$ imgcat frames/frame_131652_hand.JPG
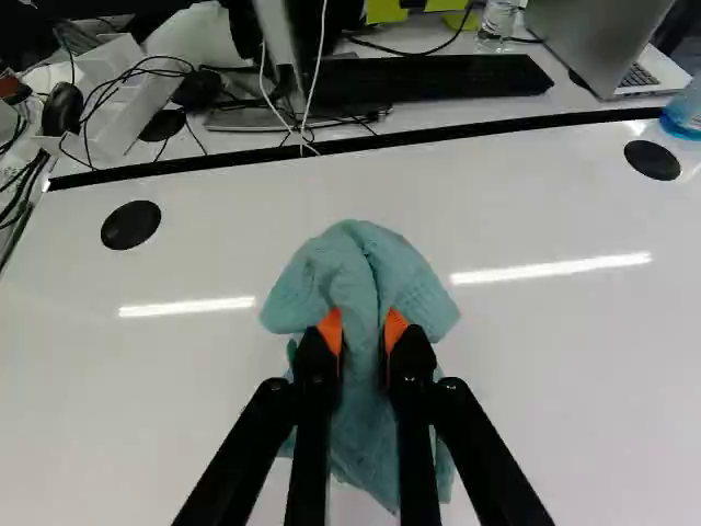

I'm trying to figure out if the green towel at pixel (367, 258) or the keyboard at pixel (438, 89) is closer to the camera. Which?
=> green towel
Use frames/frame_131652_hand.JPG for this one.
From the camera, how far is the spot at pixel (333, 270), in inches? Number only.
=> 5.4
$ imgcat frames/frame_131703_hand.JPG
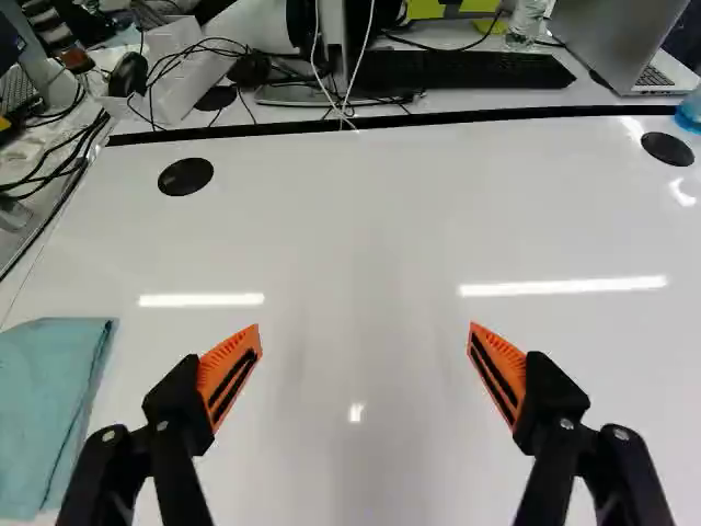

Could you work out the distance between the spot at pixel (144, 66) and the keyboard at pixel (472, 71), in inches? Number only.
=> 24.6
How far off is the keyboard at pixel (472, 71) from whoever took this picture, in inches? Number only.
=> 19.8
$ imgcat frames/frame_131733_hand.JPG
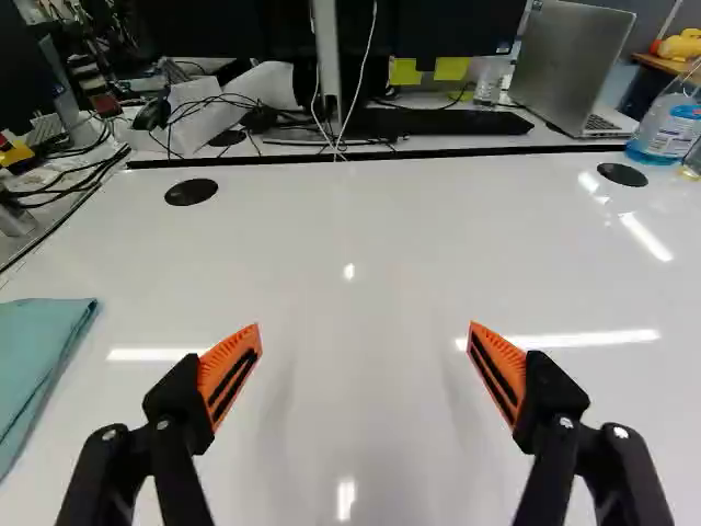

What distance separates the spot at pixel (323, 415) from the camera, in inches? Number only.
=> 9.1
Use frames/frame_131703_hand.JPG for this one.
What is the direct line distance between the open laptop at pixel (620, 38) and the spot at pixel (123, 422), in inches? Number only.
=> 38.0
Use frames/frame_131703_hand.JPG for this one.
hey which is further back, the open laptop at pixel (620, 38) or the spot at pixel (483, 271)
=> open laptop at pixel (620, 38)
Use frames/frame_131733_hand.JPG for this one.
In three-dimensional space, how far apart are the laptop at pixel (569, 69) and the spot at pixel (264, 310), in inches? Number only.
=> 32.0
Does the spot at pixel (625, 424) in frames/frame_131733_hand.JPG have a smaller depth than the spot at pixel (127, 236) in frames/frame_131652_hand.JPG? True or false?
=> true
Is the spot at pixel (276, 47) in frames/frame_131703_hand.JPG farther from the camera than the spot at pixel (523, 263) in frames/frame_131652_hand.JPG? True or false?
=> true
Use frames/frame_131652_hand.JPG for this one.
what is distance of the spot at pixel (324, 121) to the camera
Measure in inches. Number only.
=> 17.9
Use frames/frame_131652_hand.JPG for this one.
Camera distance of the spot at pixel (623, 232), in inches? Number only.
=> 14.0
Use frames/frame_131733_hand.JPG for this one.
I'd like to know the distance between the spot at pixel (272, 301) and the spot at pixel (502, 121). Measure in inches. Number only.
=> 26.2
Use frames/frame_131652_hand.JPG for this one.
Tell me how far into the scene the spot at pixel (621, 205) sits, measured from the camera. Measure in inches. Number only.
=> 14.8
